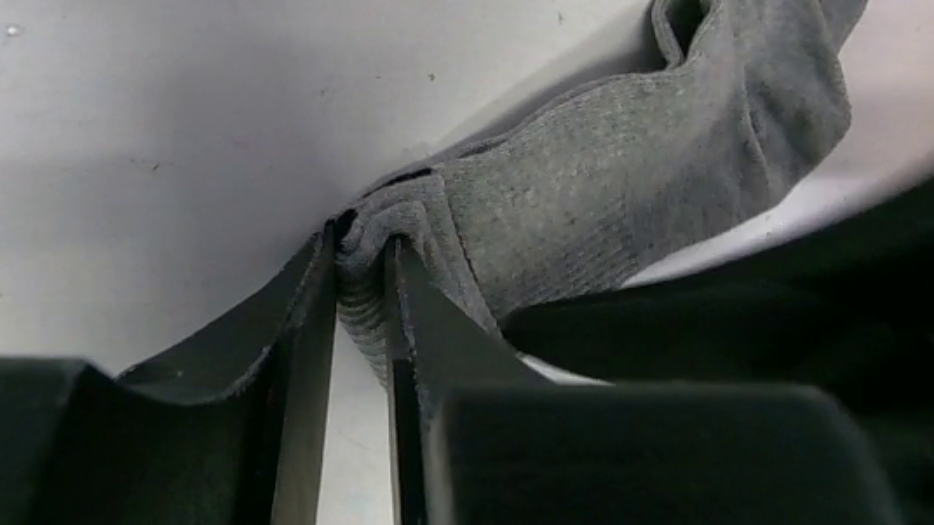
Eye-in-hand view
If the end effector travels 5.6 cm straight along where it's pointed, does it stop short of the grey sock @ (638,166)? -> no
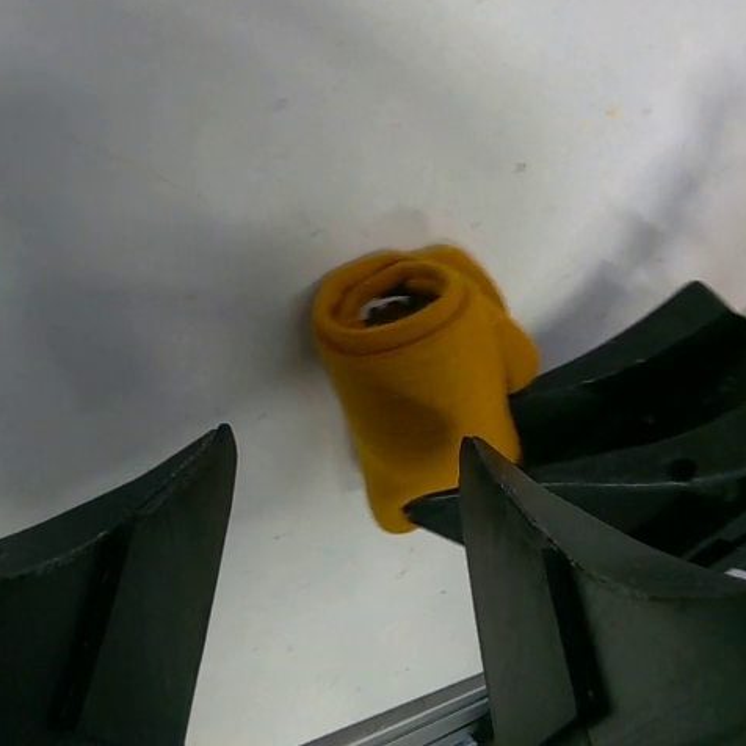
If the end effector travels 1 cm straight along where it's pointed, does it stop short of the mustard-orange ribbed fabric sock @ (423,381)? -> yes
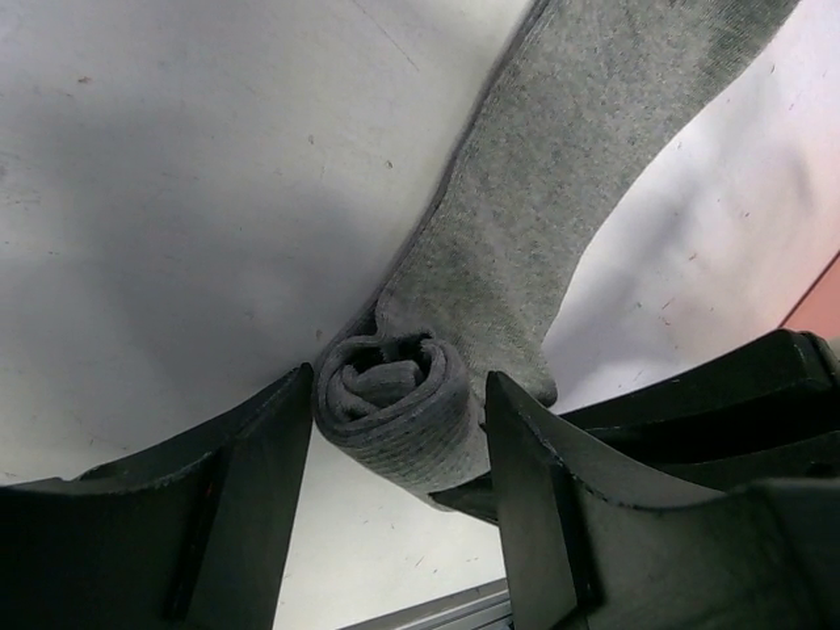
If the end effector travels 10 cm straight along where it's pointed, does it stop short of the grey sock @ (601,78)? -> no
